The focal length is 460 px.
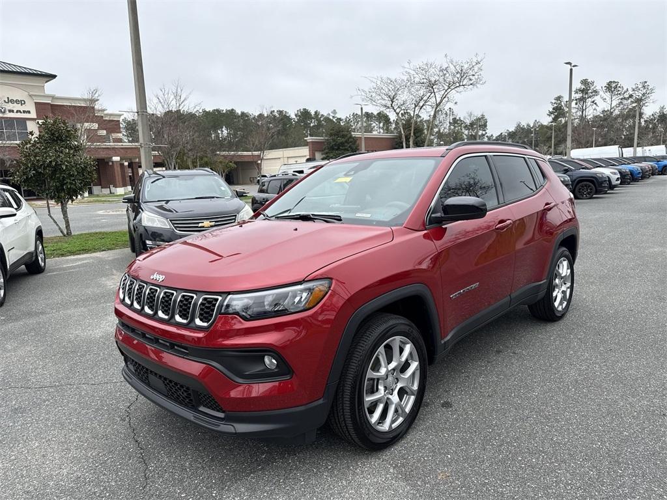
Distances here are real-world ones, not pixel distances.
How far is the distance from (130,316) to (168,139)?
26.1 meters

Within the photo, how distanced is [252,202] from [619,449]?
463 inches

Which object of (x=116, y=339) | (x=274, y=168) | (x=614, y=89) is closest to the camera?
(x=116, y=339)

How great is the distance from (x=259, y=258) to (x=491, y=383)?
2130 mm

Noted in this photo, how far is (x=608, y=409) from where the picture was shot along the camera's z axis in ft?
10.0

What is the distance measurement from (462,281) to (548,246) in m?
1.60

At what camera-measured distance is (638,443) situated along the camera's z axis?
2.69 meters

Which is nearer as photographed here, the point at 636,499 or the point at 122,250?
the point at 636,499

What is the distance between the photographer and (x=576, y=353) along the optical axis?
3963mm

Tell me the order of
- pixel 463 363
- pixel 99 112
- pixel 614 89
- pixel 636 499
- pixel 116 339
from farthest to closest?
pixel 614 89 > pixel 99 112 > pixel 463 363 > pixel 116 339 > pixel 636 499

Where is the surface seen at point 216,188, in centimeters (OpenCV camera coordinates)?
(-230, -121, 896)

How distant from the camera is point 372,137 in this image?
179ft

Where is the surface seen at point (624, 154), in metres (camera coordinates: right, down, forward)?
(31.33, -10.28, 49.12)

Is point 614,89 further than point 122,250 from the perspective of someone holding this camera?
Yes

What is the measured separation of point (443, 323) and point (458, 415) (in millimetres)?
628

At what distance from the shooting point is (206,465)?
262 centimetres

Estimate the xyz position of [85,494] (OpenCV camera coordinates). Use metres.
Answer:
(-1.32, 1.30, 2.42)

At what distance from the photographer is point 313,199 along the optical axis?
3.73m

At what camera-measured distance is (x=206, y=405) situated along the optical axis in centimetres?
238

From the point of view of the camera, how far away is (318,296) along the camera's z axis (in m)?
2.29

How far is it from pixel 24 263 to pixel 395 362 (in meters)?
6.90

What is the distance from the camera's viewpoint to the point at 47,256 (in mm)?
9352

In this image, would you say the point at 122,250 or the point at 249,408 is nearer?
the point at 249,408
